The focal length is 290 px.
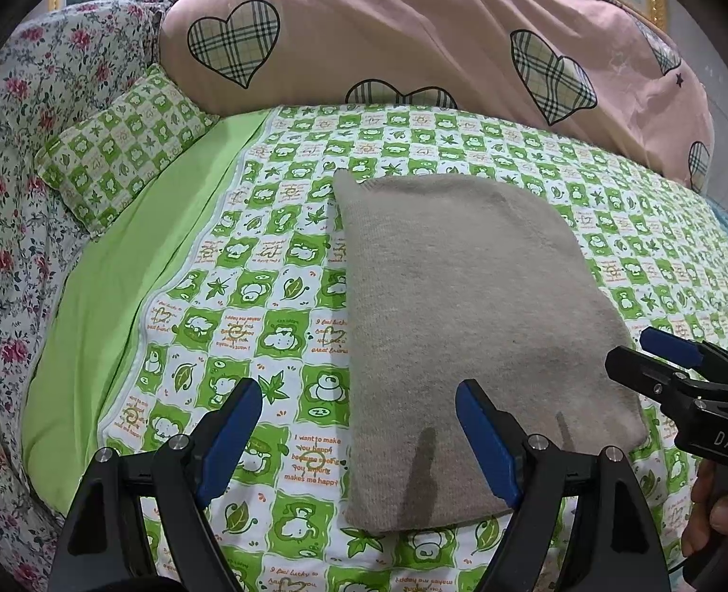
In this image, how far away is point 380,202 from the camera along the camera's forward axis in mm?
234

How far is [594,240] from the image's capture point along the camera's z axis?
0.298m

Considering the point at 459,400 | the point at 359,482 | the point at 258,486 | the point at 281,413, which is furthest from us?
the point at 281,413

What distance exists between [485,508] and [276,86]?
0.652 m

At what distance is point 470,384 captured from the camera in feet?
0.351

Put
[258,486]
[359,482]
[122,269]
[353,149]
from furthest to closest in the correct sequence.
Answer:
[353,149], [122,269], [258,486], [359,482]

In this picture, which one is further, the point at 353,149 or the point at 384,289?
the point at 353,149

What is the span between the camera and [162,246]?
0.994 ft

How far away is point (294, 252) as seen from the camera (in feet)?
0.935

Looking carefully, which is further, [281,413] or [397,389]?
[281,413]

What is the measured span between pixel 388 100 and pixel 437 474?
0.549 meters

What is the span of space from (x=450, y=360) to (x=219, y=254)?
257 millimetres

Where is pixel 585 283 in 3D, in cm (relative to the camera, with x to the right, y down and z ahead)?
(18.3, -1.2, 19.2)

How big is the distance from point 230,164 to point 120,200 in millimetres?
219

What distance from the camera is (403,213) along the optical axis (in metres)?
0.223

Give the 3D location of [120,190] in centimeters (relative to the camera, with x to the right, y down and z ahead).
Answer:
(-41.8, -18.6, 35.3)

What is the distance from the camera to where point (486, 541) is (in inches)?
4.83

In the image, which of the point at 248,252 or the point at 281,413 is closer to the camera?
the point at 281,413

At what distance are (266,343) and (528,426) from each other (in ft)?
0.651

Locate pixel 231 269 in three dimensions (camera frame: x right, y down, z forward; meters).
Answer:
(-0.133, -0.027, 0.275)

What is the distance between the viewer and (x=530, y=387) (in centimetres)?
14.9

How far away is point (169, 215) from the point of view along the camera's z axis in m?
0.341

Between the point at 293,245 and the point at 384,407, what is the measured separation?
0.198 meters
